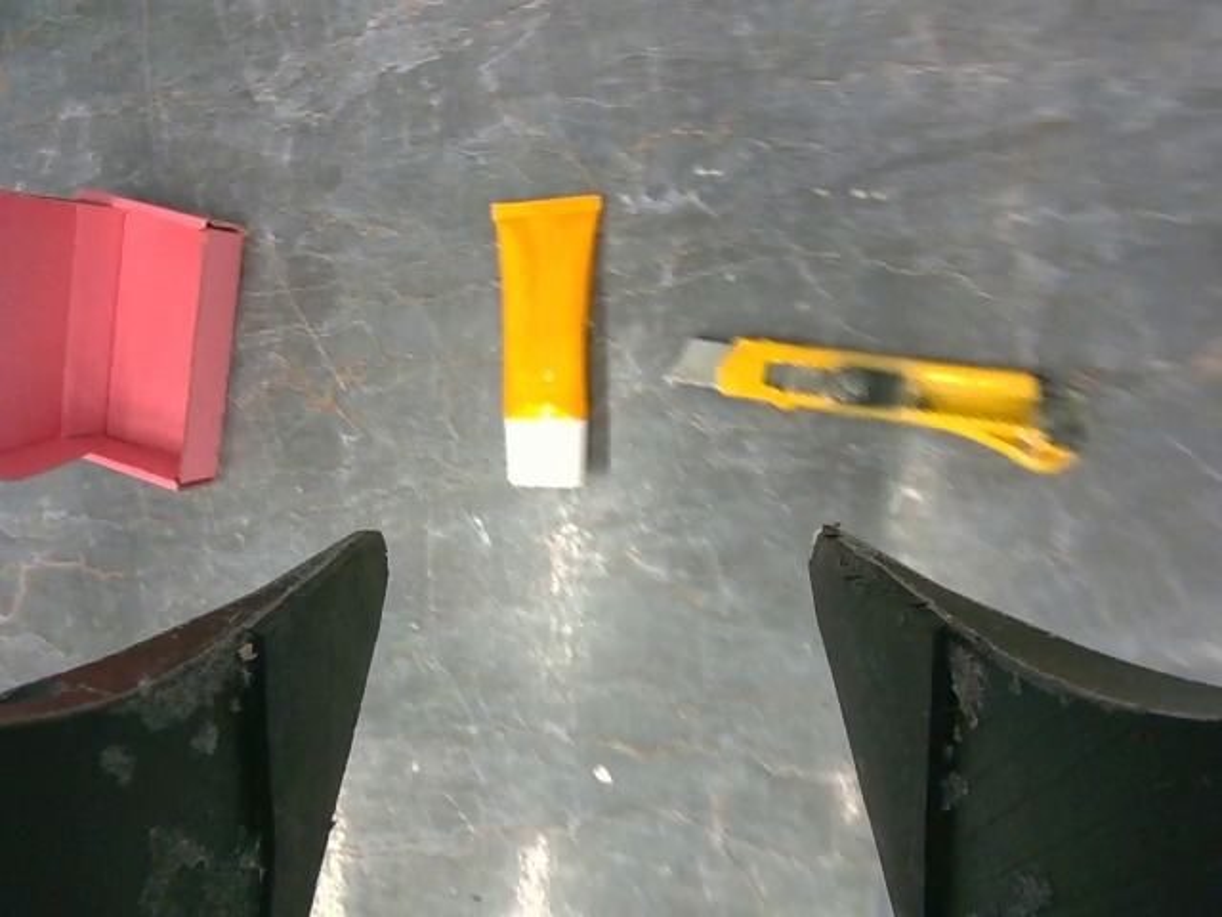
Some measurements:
Taking depth into account, the white cap @ (547, 455) and the yellow utility knife @ (879, 388) are 13 cm apart.
The width across the white cap works out to 3 cm.
In camera coordinates, the yellow utility knife has a depth of 27 cm.
